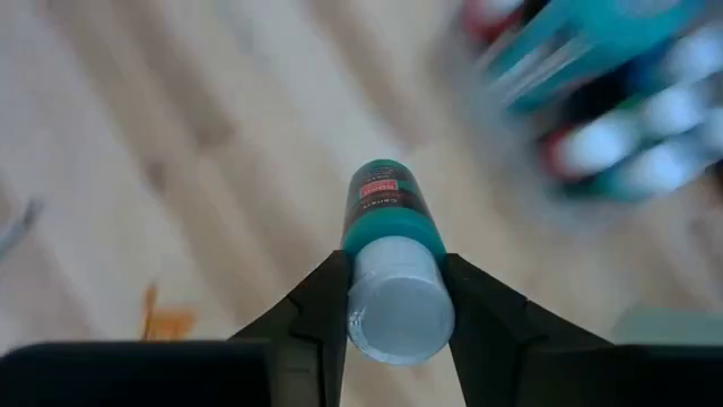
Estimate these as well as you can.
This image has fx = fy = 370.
What's the z-distance of the spot at (x=506, y=301) from the camera? Give it in centimeters. Roughly is fine. Digits only.
7
Could you estimate how far the spot at (x=455, y=208) is from the camera? Give it in centimeters. Roughly is fine. Digits only.
29
Is the spot at (x=414, y=18) nearer than 67 cm to the camera or not? Reply YES or NO.
YES
whats closer to the camera the spot at (x=459, y=310) or the spot at (x=668, y=263)
spot at (x=459, y=310)
Of the spot at (x=671, y=213) and the spot at (x=320, y=382), which has the smaller depth?
spot at (x=320, y=382)
Determine the distance from the spot at (x=455, y=208) to the spot at (x=414, y=18). Give it in centimeters. Roughly is fine. Digits only.
16
